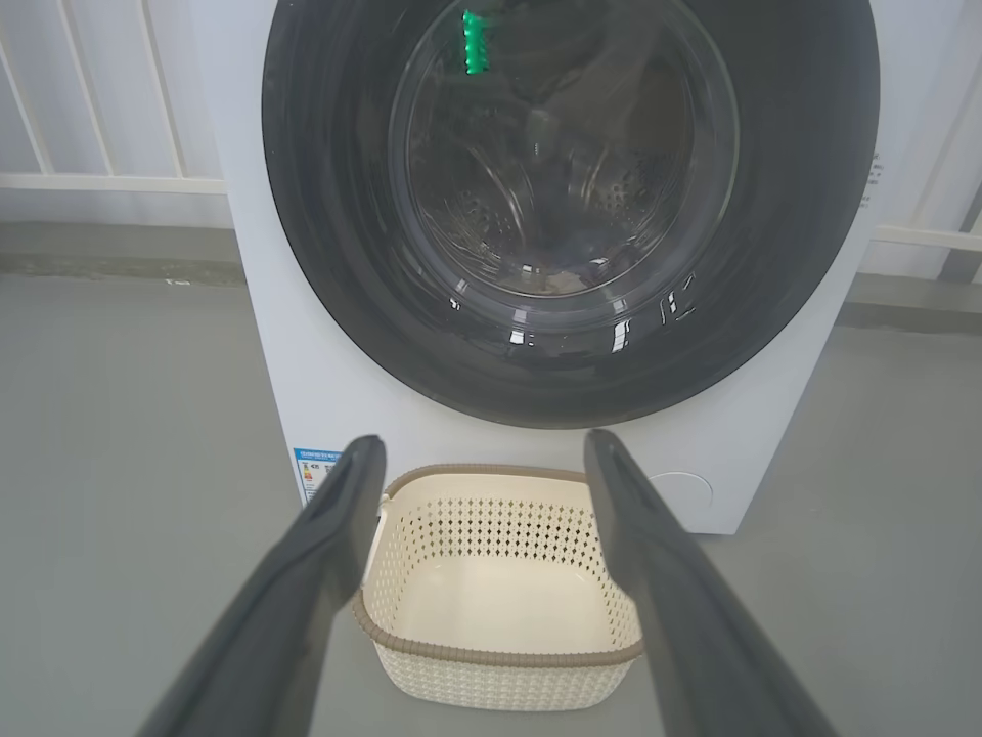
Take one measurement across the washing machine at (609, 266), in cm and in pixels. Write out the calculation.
Physical size ~ 56.6 cm
Edge pixels: (244, 266), (856, 266)
Size in pixels = 856 - 244 = 612 px
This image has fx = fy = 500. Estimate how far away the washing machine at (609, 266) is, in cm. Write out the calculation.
Distance = focal length * physical size / size in pixels = 500 * 56.6 / 612 = 46.2 cm
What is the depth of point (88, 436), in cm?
74.0
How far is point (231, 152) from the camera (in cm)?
41.1
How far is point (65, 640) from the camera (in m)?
0.495
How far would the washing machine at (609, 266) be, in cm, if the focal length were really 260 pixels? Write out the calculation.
Distance = focal length * physical size / size in pixels = 260 * 56.6 / 612 = 24.0 cm
